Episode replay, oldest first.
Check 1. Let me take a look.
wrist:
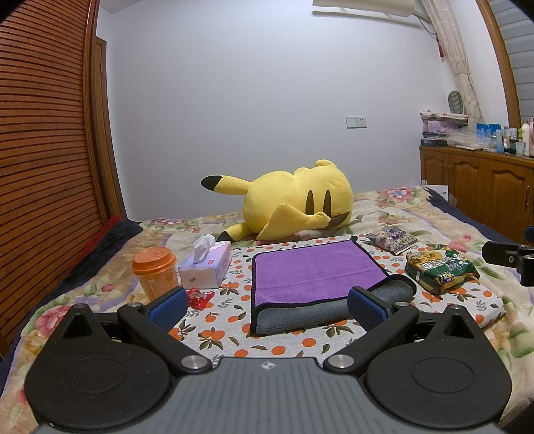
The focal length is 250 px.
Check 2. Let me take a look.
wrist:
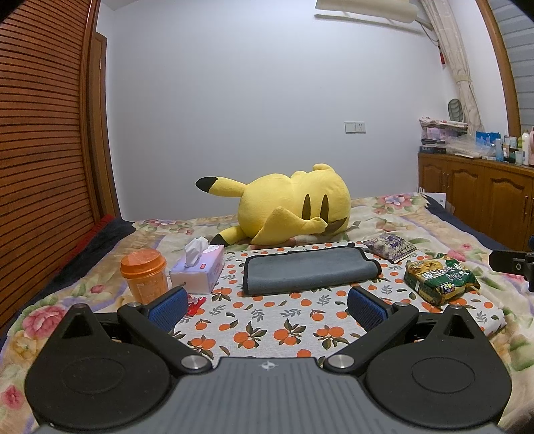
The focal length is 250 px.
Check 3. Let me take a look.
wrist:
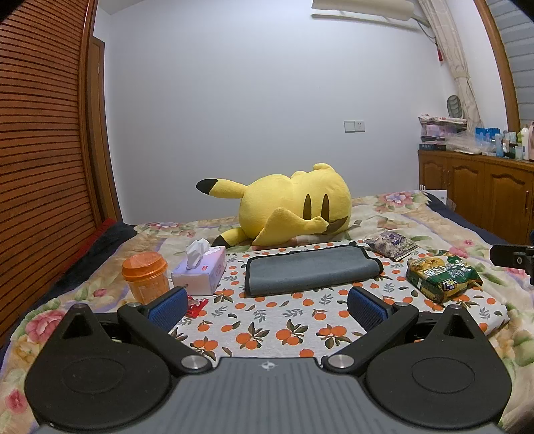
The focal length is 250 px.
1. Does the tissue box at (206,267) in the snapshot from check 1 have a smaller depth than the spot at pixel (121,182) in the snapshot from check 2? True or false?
true
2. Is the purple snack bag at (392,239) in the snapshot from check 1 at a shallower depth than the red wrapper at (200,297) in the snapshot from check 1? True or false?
false
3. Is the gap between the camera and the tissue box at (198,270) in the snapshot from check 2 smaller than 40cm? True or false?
false
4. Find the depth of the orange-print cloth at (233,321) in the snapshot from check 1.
41.8cm
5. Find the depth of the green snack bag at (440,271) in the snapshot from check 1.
39.9cm
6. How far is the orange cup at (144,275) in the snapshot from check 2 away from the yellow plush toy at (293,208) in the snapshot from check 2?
52.8cm
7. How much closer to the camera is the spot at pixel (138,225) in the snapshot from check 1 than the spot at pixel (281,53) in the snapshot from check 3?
53.5cm
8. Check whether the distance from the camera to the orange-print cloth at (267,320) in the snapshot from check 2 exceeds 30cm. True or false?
true
